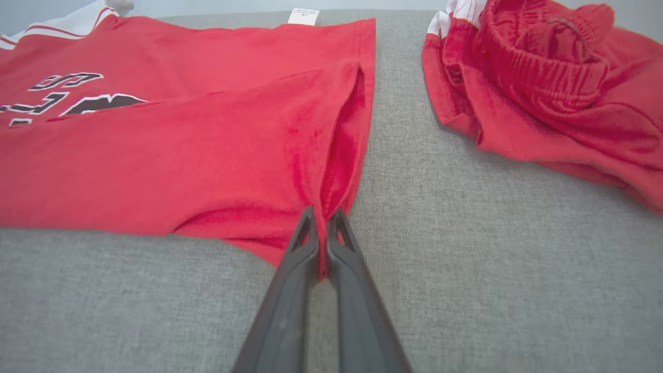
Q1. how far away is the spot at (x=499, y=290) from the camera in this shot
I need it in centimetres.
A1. 10.7 centimetres

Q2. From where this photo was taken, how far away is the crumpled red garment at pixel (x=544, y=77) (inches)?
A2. 4.7 inches

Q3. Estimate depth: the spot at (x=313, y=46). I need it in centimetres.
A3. 19.9 centimetres

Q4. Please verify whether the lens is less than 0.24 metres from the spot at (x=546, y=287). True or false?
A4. true

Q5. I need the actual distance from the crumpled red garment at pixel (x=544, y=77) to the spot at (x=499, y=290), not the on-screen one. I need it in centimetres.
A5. 10.3 centimetres

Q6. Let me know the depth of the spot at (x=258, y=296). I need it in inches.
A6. 4.3 inches

